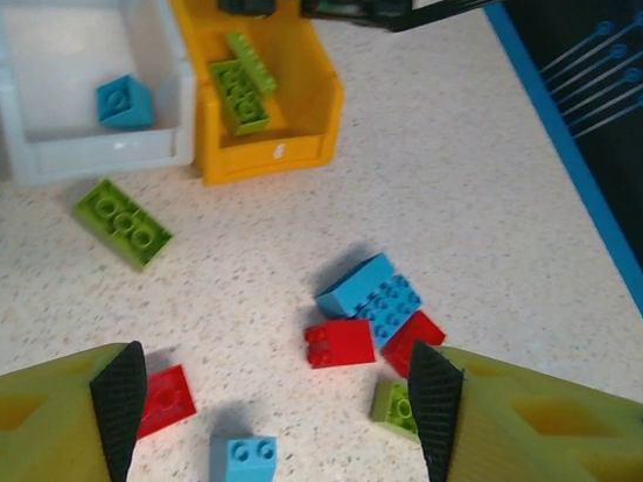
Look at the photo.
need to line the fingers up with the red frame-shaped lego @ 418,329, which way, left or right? Right.
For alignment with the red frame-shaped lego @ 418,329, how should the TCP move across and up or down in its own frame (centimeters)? 11.5cm to the right and 19.0cm down.
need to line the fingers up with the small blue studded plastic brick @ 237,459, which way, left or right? Left.
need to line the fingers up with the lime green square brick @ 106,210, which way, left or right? Left.
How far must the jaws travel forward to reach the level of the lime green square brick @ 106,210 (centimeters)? About 20.7cm.
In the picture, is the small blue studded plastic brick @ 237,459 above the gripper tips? No.
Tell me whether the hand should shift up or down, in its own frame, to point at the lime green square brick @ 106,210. Down.
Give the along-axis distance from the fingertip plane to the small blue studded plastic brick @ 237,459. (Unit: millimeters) About 100mm.
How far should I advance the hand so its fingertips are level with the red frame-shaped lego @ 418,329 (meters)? About 0.219m.
